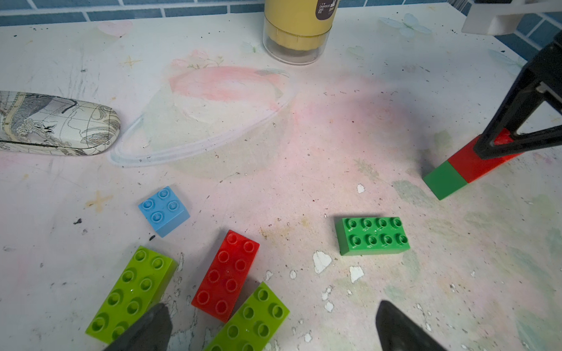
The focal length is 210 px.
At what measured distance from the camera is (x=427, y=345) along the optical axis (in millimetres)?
67

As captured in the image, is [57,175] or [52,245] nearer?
[52,245]

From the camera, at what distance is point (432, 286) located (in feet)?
0.700

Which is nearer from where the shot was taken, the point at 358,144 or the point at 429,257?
the point at 429,257

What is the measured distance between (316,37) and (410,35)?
281mm

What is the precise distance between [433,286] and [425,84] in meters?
0.326

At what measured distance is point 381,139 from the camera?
1.004 feet

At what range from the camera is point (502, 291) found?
0.222 meters

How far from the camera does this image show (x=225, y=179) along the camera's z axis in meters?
0.238

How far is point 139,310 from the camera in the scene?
15.0 centimetres

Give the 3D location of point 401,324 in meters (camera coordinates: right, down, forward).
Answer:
(0.043, 0.050, 0.076)

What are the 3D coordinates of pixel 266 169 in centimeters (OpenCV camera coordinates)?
(-1.9, -0.5, 25.3)

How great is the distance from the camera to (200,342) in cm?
16.3

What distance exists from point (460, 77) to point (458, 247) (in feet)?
1.101

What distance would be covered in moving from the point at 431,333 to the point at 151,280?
247 mm

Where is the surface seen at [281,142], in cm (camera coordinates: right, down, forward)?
(-0.1, -4.0, 27.7)

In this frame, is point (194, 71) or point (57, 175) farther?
point (194, 71)

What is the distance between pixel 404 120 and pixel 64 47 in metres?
0.523

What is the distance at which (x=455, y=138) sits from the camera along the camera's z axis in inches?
12.97

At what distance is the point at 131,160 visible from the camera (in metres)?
0.233

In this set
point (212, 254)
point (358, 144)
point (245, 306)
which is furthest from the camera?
point (358, 144)

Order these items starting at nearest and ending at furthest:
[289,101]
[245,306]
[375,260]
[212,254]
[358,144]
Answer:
[245,306] < [212,254] < [375,260] < [358,144] < [289,101]

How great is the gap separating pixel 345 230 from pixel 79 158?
0.296 meters
